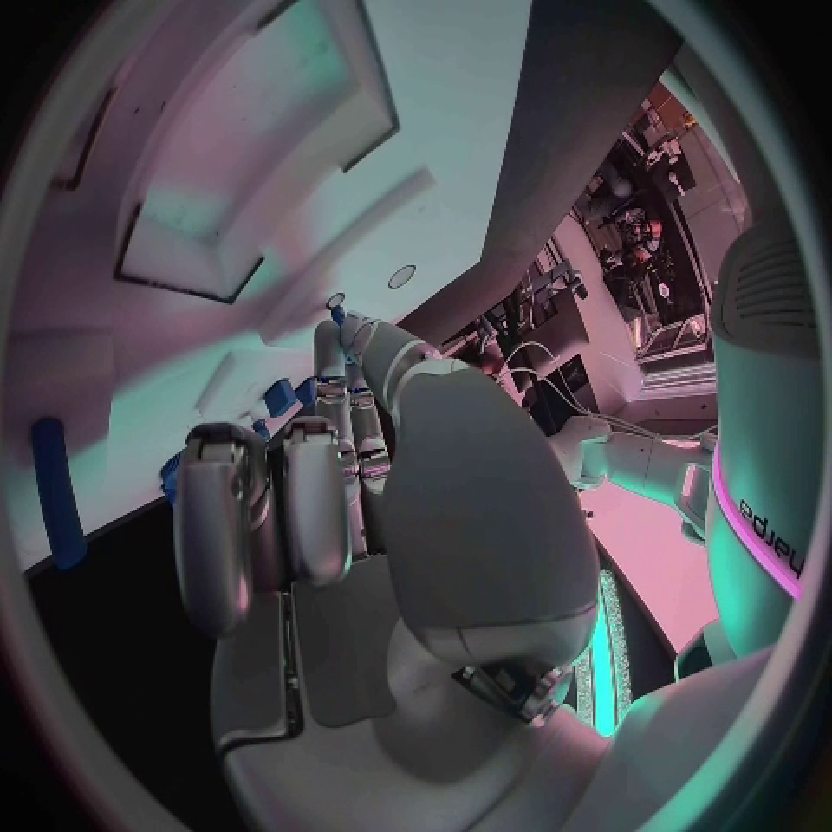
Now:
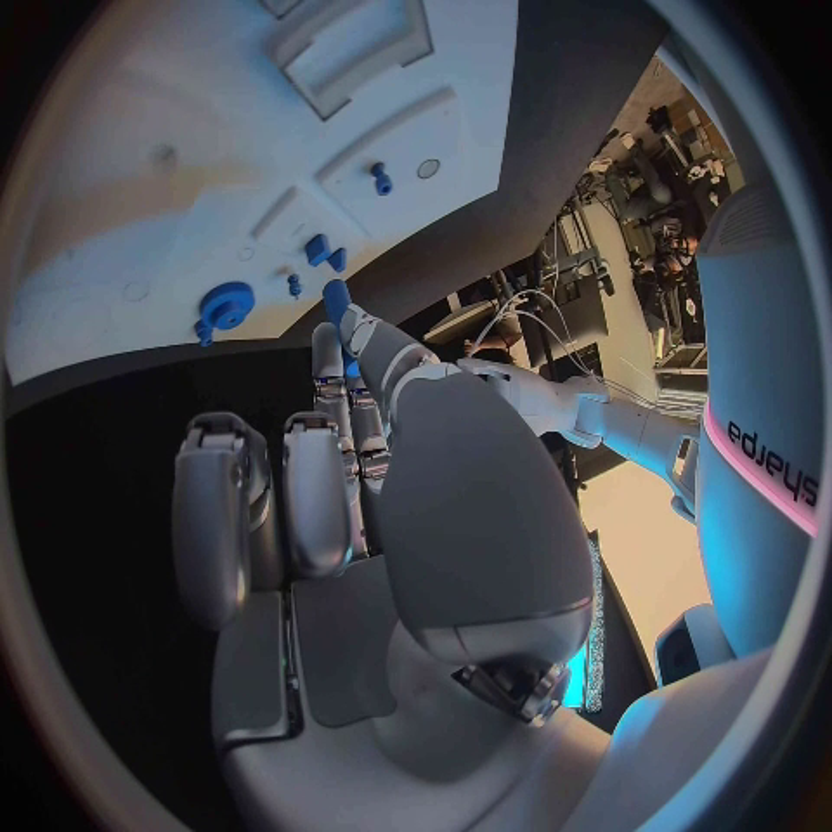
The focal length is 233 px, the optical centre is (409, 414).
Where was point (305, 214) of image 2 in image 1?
[257, 370]
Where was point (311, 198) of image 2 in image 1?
[258, 354]
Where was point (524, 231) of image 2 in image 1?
[504, 281]
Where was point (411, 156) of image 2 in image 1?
[379, 271]
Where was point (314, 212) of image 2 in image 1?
[267, 364]
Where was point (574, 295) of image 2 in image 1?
[552, 312]
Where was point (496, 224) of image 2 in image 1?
[477, 286]
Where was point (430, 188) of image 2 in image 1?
[406, 289]
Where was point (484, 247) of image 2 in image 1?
[464, 307]
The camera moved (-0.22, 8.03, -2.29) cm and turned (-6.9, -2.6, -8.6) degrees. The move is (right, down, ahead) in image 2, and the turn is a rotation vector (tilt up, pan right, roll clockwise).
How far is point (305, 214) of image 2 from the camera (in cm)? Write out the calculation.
Match in image 1: (257, 370)
Lens distortion: too large to triangulate
Estimated depth ≈ 15.6 cm
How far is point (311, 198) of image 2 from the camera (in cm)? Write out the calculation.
Match in image 1: (258, 354)
Lens distortion: too large to triangulate
Estimated depth ≈ 14.5 cm
